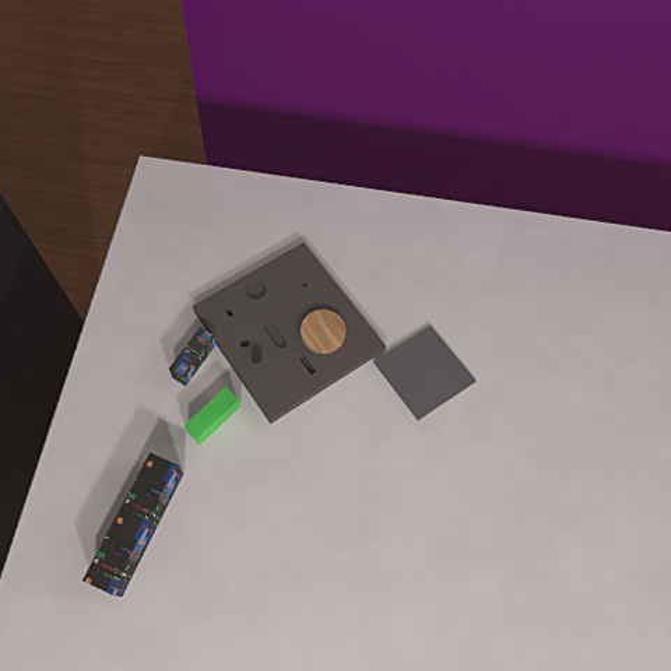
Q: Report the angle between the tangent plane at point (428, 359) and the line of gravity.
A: 90 degrees
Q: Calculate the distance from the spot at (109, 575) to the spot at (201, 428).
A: 7 inches
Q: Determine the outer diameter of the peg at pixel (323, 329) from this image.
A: 2 inches
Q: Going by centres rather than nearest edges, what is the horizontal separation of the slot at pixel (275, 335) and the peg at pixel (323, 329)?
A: 2 inches
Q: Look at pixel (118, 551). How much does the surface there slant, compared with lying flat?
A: 0 degrees
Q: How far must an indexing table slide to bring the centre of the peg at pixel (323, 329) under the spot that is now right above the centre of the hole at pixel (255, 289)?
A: 4 inches
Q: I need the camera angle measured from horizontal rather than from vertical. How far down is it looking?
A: 66 degrees
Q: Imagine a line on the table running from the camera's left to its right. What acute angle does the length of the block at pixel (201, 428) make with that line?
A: 47 degrees
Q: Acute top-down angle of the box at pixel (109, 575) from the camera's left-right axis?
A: 68 degrees
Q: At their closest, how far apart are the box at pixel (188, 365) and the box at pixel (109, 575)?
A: 4 inches
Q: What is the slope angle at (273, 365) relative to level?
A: 0 degrees
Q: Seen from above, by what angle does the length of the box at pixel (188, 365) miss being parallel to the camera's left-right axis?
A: 60 degrees
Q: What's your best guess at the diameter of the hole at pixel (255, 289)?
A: 1 inch
